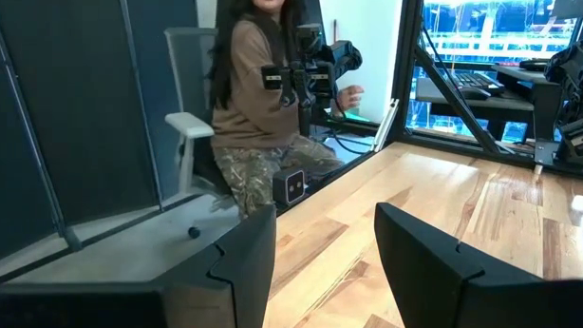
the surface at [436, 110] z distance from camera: 80.8 cm
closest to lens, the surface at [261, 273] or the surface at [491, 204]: the surface at [261, 273]
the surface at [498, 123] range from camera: 96.6 cm
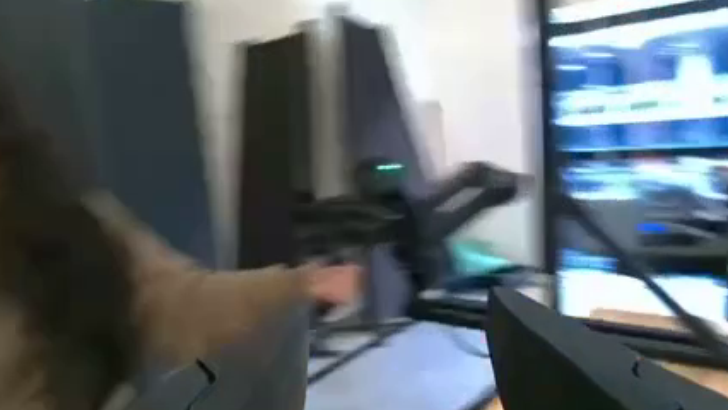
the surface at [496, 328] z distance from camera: 9.8 cm
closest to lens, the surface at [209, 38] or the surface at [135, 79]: the surface at [135, 79]
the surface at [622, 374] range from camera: 6.9 cm
